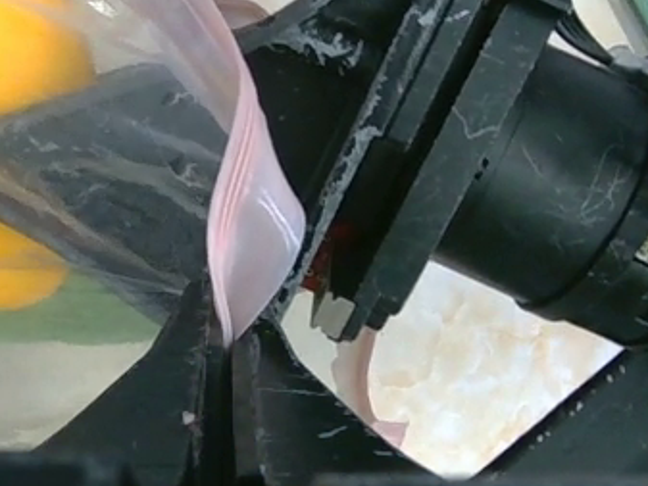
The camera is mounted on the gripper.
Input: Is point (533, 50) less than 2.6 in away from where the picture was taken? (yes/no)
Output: No
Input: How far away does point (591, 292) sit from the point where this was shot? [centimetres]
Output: 18.4 cm
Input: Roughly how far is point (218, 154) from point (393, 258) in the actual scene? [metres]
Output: 0.040 m
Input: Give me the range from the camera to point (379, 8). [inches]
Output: 5.9 in
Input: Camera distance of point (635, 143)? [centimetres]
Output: 17.8 cm
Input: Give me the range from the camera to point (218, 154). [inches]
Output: 6.3 in
